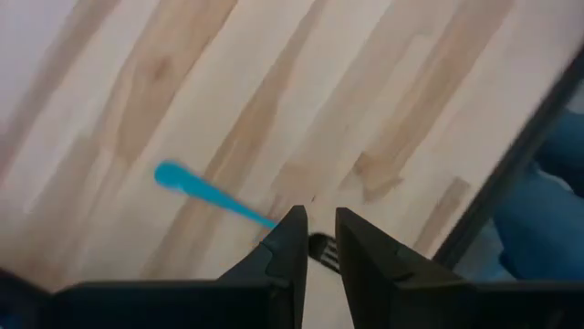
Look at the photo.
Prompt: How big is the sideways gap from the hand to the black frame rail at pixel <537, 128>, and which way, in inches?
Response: Right: 7.0 in

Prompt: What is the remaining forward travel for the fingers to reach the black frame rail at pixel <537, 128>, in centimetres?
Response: Approximately 12.7 cm

